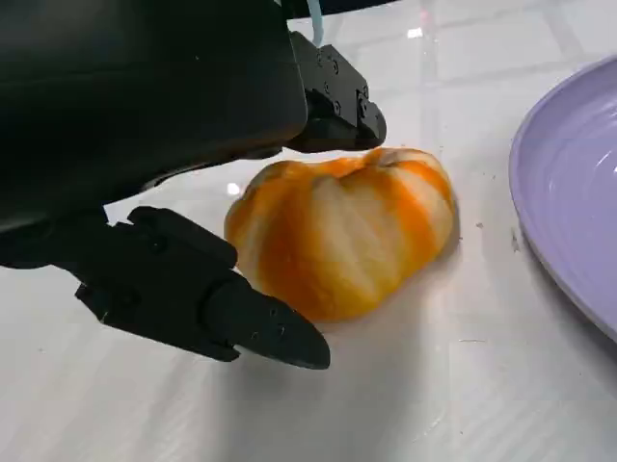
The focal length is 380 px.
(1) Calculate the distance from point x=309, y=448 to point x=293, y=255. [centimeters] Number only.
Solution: 6.9
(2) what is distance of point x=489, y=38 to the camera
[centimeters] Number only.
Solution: 28.1
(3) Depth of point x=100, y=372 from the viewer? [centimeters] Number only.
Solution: 18.4
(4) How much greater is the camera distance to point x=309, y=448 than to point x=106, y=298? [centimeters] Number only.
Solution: 5.6
